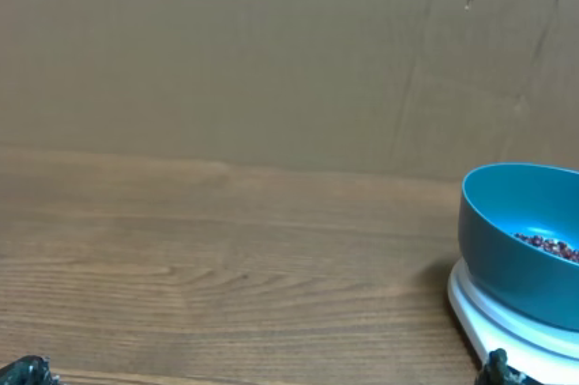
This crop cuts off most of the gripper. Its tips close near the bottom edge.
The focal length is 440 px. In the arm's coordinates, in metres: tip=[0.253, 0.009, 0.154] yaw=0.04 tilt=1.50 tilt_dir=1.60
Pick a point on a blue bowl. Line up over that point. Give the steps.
Blue bowl: at (563, 204)
Spot straight below the gripper: below the image
Gap right in the image ≈ 0.271 m
Gap up in the image ≈ 0.283 m
Image right, in the arm's axes = (cos(yaw), sin(yaw)) = (cos(0.04), sin(0.04)) = (0.999, 0.040)
Image up, in the arm's axes = (-sin(yaw), cos(yaw)) = (-0.040, 0.999)
Move = gap right × image right + gap up × image up = 0.271 × (0.999, 0.040) + 0.283 × (-0.040, 0.999) = (0.259, 0.294) m
New position = tip + move = (0.253, 0.009) + (0.259, 0.294) = (0.512, 0.303) m
Distance to move = √(0.259² + 0.294²) = 0.392 m
Lined up before the move (within 0.02 m)? 0.392 ≥ 0.02, so no
